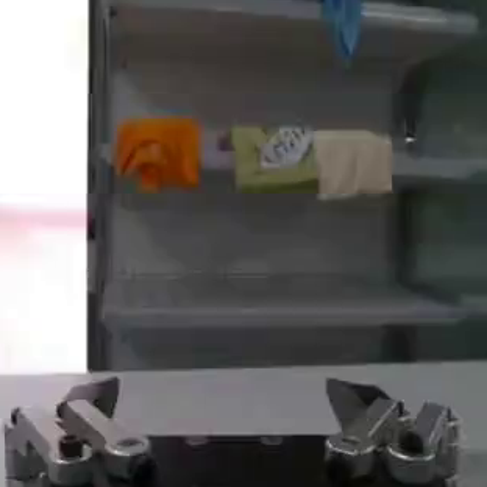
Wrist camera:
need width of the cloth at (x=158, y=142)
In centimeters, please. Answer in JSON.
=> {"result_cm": 18.3}
